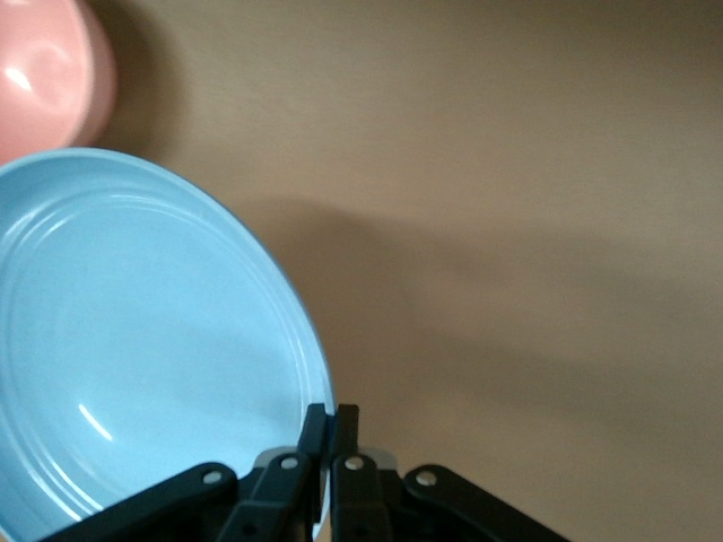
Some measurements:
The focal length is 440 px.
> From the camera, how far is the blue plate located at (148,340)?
about 18.4 cm
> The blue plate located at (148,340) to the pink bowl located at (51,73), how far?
about 23.7 cm
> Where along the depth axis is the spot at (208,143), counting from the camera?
about 30.8 cm
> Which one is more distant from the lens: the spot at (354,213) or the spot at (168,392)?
the spot at (354,213)
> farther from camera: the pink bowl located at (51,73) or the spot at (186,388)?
the pink bowl located at (51,73)
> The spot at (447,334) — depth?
about 32.0 cm
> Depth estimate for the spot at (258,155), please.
about 30.6 cm
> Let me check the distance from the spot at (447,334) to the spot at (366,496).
about 22.6 cm
